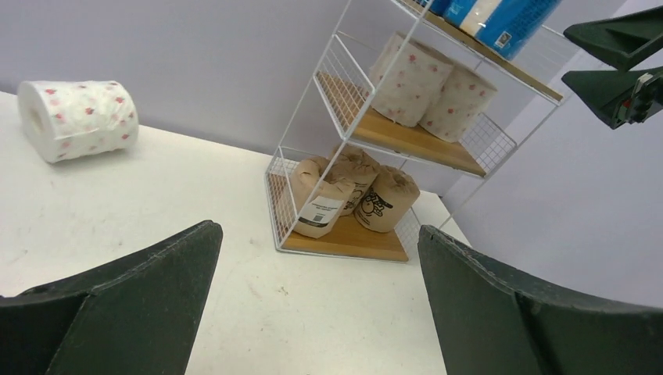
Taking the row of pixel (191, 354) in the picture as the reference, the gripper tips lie above it.
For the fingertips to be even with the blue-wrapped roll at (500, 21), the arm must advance 12.2in.
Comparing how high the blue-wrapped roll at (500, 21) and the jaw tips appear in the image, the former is higher.
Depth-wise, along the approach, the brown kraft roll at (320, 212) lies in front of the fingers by 10.0in.
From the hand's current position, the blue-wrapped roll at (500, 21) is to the right.
